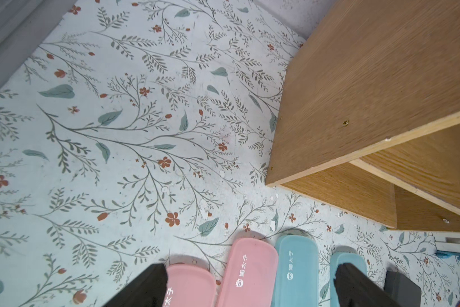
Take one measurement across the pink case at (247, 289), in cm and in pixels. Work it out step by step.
True span: about 7.3 cm
Edges: (221, 286), (272, 293)
Apparent span = sqrt((272 - 221)^2 + (293 - 286)^2) = 51 px
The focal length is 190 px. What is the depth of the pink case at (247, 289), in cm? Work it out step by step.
Distance from the camera = focal length * true span / apparent span = 190 * 7.3 / 51 = 27.2 cm
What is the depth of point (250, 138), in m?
0.331
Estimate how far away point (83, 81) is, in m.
0.252
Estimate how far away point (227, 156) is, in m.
0.307
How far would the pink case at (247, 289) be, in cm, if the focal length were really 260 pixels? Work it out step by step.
Distance from the camera = focal length * true span / apparent span = 260 * 7.3 / 51 = 37.2 cm
